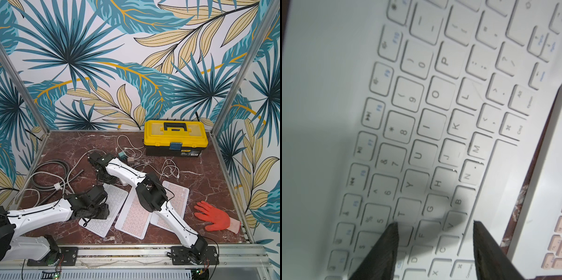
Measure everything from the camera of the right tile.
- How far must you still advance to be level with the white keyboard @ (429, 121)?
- about 1.6 cm
